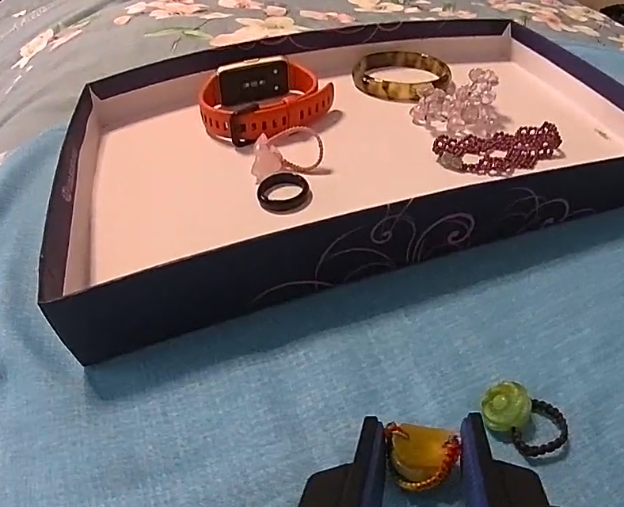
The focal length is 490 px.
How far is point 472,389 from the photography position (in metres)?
0.14

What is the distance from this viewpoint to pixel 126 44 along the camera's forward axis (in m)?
0.51

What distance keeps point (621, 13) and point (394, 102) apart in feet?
5.54

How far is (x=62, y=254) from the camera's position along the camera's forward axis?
0.17 metres

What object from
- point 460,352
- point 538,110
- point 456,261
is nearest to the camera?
point 460,352

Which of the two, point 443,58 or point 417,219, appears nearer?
point 417,219

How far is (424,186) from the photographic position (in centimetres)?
21.0

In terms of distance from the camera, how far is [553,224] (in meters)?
0.19

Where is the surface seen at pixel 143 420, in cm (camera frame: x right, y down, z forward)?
(-5.4, 4.9, 13.9)

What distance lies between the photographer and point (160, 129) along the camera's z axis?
267 mm

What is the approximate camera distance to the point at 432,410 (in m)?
0.13

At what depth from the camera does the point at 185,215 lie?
0.21 metres

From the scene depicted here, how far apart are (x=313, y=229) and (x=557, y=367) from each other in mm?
89

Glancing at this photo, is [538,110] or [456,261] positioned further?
[538,110]

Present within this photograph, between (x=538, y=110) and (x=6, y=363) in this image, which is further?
(x=538, y=110)

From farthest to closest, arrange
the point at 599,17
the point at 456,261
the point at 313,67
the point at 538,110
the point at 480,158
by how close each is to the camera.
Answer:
the point at 599,17 > the point at 313,67 > the point at 538,110 > the point at 480,158 > the point at 456,261

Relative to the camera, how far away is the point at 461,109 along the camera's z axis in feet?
0.82

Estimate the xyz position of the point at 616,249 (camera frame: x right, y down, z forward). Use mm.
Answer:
(126, -4, 176)

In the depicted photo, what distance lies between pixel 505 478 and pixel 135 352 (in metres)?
0.12

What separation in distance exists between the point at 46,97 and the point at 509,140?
0.47 m

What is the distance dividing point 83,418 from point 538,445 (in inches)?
5.56

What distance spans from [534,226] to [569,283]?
30 millimetres

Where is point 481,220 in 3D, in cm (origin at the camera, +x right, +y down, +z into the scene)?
(6.1, -1.3, 17.1)
